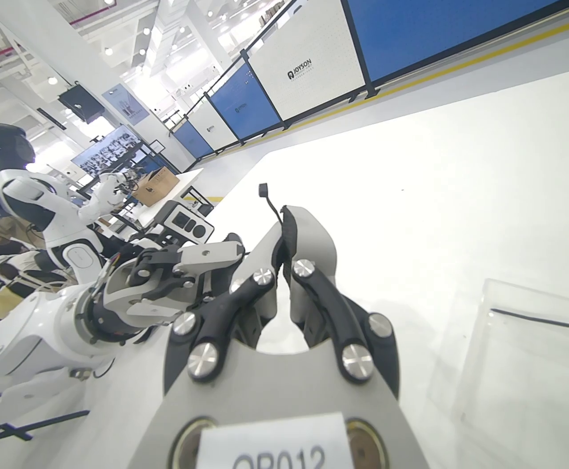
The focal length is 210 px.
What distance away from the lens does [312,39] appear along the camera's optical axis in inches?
76.70

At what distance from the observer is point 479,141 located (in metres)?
0.268

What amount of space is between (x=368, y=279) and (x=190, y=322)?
0.666 feet

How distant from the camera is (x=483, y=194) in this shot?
22.1 centimetres

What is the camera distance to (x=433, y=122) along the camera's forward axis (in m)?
0.347

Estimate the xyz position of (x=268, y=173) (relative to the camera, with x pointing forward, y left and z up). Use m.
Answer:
(0.599, 0.055, 0.151)

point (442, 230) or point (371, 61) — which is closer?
point (442, 230)

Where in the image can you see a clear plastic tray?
[489, 355]

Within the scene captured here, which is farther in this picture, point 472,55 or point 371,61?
point 371,61

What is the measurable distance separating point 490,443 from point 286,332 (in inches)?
6.78

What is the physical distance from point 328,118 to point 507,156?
226.8cm

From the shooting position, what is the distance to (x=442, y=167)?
0.275 meters

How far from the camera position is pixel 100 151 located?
364.0 centimetres

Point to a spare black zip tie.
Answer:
(529, 318)

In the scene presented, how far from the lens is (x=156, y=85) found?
4.606 metres

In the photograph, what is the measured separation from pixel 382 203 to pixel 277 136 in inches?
108.54

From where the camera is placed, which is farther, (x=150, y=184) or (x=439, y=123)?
(x=150, y=184)

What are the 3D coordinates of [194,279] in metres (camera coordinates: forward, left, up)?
(0.187, 0.087, -0.052)

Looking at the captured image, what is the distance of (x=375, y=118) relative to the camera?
170.6cm
